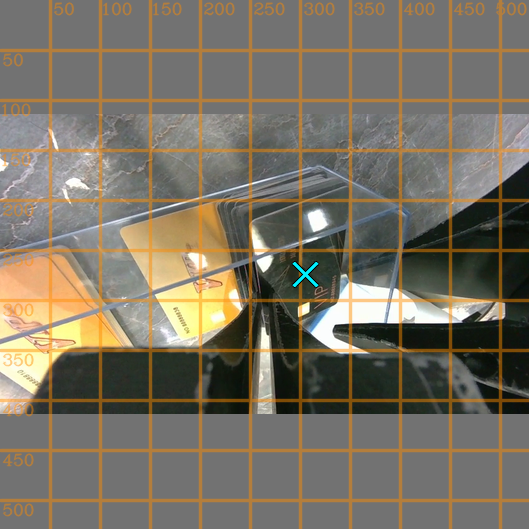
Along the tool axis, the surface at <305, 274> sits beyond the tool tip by 1.2 cm.
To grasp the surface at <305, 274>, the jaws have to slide right.
